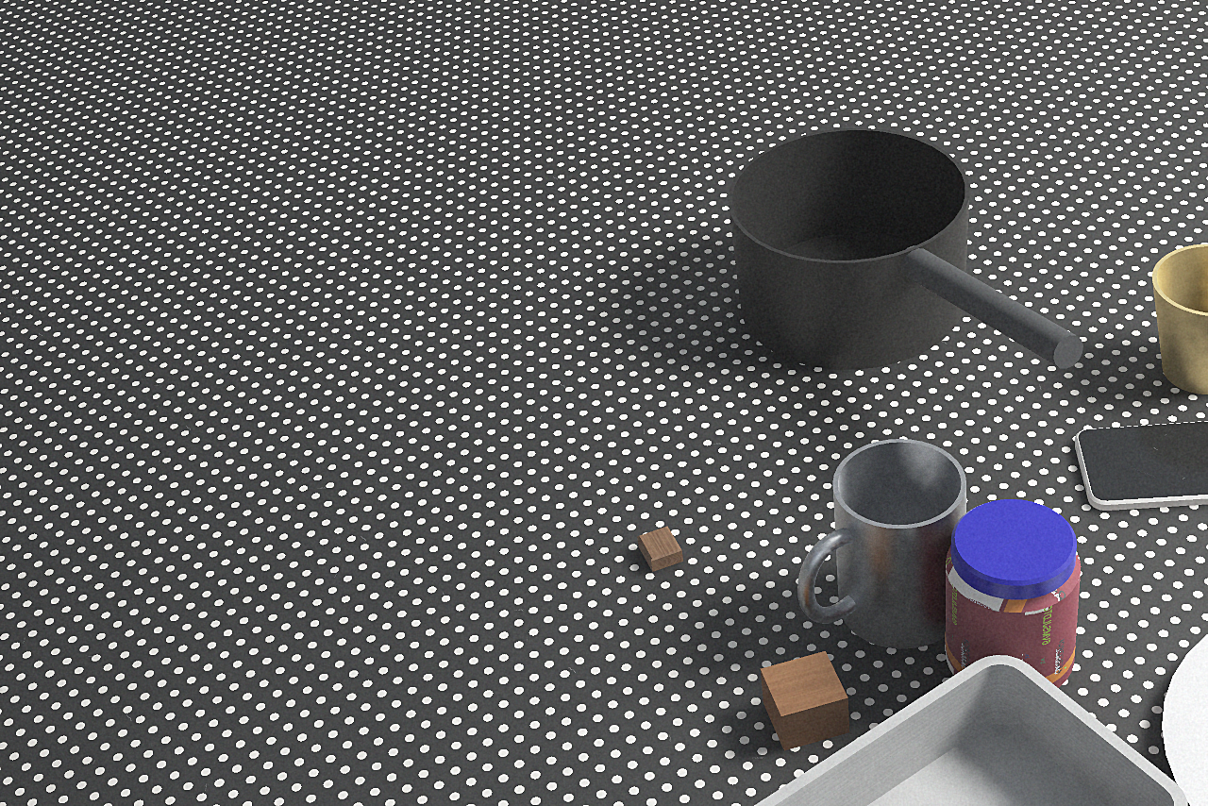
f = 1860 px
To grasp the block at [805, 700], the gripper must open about 44 millimeters.
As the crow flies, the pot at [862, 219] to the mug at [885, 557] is 430 millimeters.
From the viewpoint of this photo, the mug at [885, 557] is 1066 millimeters away.
